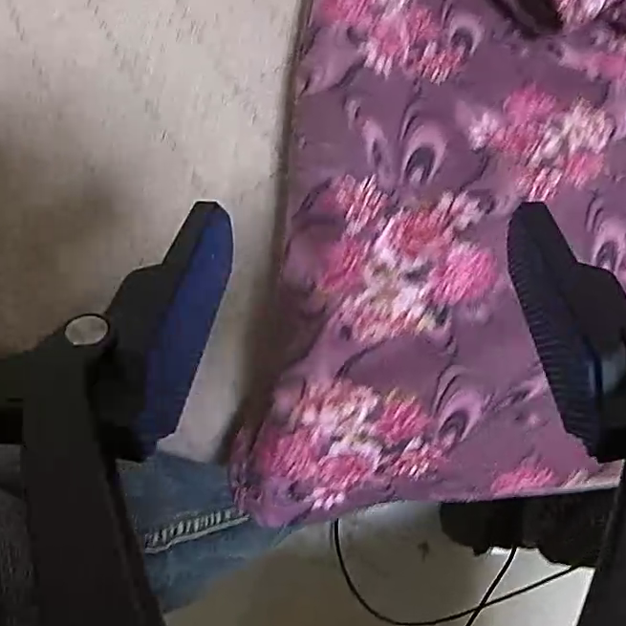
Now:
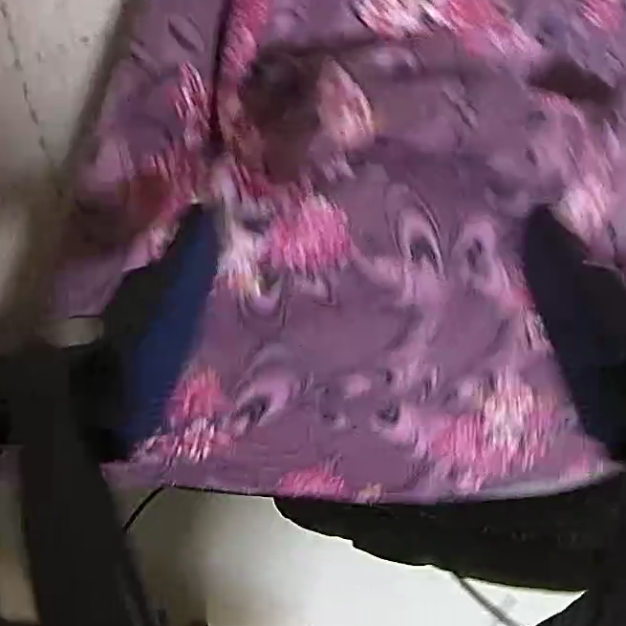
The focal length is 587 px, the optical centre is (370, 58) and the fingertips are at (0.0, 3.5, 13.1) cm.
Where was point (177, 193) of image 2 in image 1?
[351, 272]
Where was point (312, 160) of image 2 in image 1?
[449, 217]
